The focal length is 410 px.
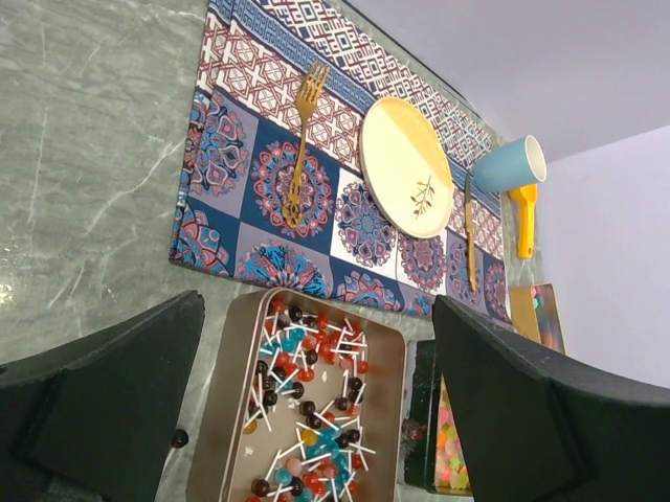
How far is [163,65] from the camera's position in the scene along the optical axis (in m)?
0.366

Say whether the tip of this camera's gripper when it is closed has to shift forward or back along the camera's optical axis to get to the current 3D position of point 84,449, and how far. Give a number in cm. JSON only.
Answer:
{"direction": "back", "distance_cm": 6.9}

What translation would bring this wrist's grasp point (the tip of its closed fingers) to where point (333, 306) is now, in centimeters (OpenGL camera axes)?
(0.6, -3.1, -22.6)

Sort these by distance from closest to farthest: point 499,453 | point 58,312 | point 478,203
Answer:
point 499,453
point 58,312
point 478,203

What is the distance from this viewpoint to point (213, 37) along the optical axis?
1.322 ft

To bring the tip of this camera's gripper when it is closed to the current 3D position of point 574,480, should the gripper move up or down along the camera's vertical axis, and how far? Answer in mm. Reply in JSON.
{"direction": "down", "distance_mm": 19}

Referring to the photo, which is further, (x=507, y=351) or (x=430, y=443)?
(x=430, y=443)

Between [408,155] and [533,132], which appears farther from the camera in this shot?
[533,132]

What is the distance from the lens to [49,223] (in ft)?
0.935

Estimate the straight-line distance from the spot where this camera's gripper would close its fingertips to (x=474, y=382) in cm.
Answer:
6.3

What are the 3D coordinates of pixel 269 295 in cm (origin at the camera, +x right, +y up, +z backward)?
(-5.2, -3.4, -33.2)

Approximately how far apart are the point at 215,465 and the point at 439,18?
0.659 metres

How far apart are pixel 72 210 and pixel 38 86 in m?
0.094

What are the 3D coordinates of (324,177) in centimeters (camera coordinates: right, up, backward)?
(-1.1, 8.9, -47.8)

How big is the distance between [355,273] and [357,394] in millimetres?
135

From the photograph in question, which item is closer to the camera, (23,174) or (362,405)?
(23,174)

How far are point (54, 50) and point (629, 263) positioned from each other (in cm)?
97.3

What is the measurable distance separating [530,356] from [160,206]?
0.321 meters

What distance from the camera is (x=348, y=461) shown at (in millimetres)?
416

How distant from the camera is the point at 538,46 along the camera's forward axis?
0.662 metres

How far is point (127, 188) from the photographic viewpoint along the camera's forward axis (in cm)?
32.6

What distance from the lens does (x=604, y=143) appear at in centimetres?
89.1

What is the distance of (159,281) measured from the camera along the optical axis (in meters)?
0.331

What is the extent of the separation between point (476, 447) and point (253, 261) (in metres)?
0.307

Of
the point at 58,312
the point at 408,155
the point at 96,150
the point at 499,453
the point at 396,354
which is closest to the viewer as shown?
the point at 499,453

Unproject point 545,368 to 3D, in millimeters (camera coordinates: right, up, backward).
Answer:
(42, -23, -81)

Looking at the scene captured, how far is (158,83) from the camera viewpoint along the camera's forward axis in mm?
360
